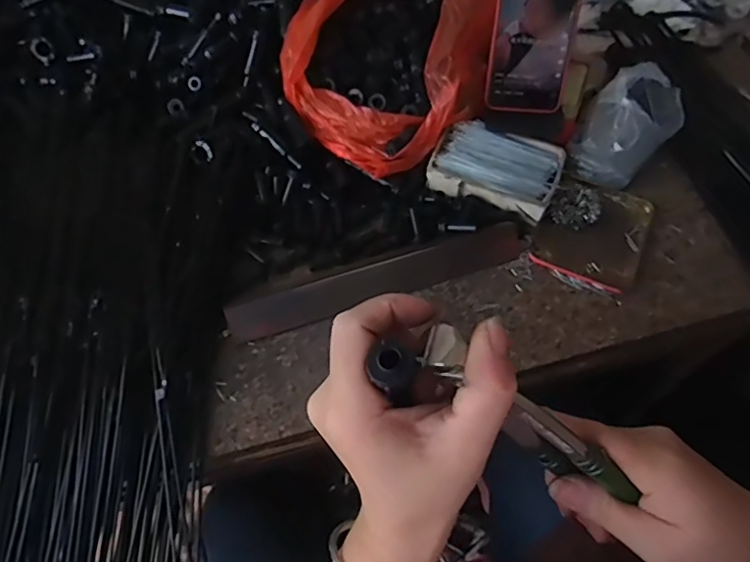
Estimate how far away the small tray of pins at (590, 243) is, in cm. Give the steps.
Endpoints: (534, 228), (639, 265)
Real size ≈ 11.2 cm
Apparent size = √((639 - 534)² + (265 - 228)²) = 111 px
Focal length ≈ 570 px
Distance = focal length × real size / apparent size = 570 × 11.2 / 111 = 57.5 cm
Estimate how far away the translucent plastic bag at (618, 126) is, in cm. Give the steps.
Endpoints: (669, 78), (576, 177)
Real size ≈ 14.3 cm
Apparent size = √((669 - 576)² + (177 - 78)²) = 136 px
Distance = focal length × real size / apparent size = 570 × 14.3 / 136 = 59.9 cm
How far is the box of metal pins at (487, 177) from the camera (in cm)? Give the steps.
Endpoints: (436, 148), (558, 187)
Real size ≈ 13.3 cm
Apparent size = √((558 - 436)² + (187 - 148)²) = 128 px
Distance = focal length × real size / apparent size = 570 × 13.3 / 128 = 59.2 cm
